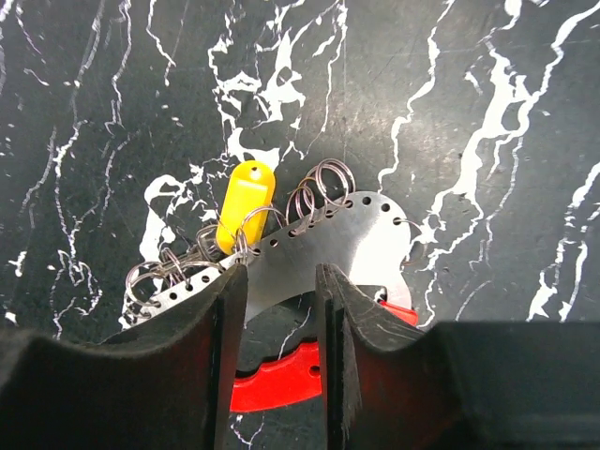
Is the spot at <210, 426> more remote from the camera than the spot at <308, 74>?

No.

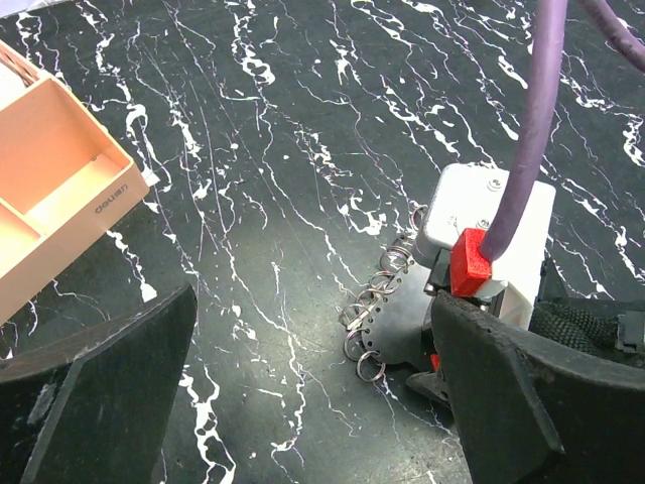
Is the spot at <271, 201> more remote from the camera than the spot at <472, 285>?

Yes.

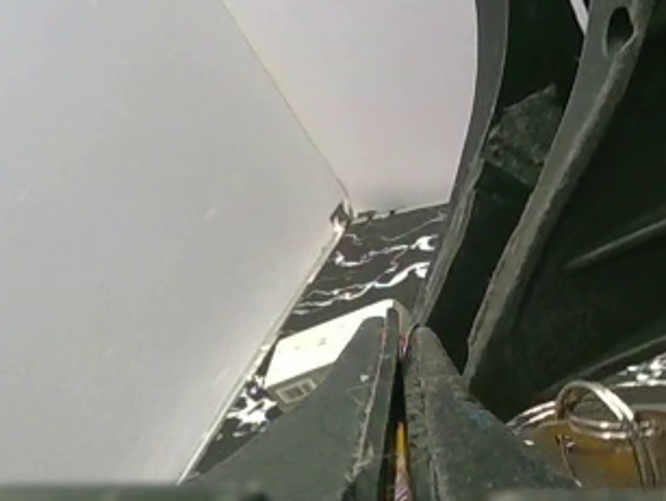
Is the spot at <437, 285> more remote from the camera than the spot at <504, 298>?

Yes.

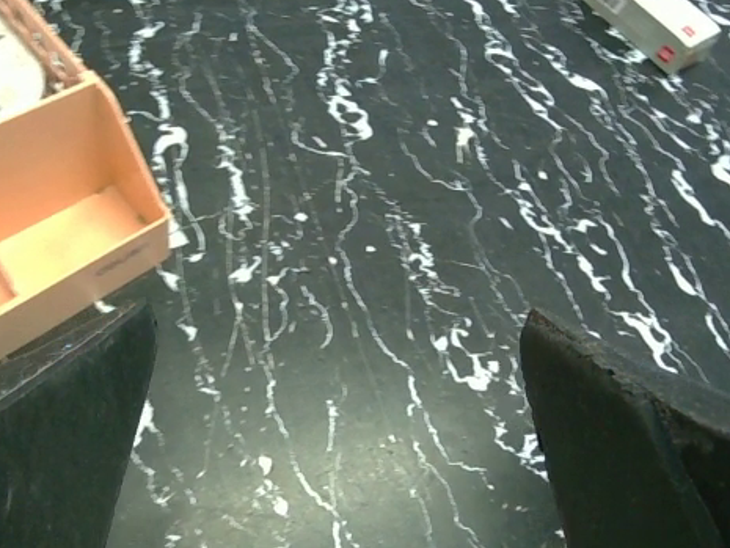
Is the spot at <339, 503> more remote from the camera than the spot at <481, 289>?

No.

